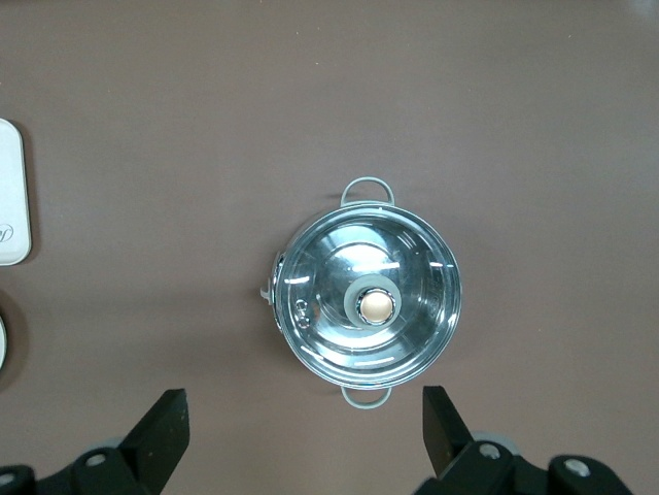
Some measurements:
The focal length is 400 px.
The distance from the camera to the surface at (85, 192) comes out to 0.61 metres.
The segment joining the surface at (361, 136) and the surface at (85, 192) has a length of 0.44 metres.
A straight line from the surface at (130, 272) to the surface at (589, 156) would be 0.77 metres long.
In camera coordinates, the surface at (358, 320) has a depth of 0.48 metres.
